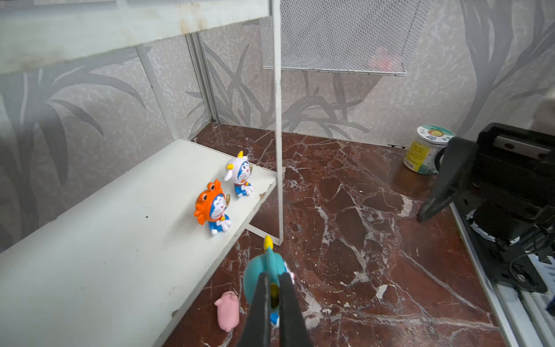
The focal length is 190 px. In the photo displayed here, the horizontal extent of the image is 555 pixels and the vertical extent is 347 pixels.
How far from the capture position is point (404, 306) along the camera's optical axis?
29.2 centimetres

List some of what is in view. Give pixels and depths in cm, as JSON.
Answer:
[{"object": "round printed tub", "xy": [429, 153], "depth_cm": 45.4}, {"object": "orange crab-hooded figurine", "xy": [212, 207], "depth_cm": 17.9}, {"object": "white horned-hooded figurine", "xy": [238, 174], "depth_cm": 21.4}]

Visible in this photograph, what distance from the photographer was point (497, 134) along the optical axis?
0.575ft

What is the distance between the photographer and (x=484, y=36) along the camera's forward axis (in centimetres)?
44.1

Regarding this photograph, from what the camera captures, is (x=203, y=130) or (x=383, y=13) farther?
(x=203, y=130)

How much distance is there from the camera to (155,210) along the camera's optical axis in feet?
0.744

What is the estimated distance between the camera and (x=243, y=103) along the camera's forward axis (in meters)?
0.725

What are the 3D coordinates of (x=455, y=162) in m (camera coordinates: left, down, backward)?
(-0.164, -0.009, -0.179)

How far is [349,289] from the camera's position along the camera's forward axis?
31.1 centimetres

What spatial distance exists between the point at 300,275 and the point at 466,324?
0.779 ft

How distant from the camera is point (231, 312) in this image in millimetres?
275

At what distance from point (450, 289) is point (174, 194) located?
16.99 inches

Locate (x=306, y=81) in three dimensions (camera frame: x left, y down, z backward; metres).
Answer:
(-0.095, -0.267, -0.614)

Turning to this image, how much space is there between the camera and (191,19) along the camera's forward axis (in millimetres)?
103

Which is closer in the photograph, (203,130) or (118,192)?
(118,192)

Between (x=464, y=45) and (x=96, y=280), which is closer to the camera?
(x=96, y=280)

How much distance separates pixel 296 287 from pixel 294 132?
52.4 centimetres

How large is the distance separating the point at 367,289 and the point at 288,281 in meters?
0.294
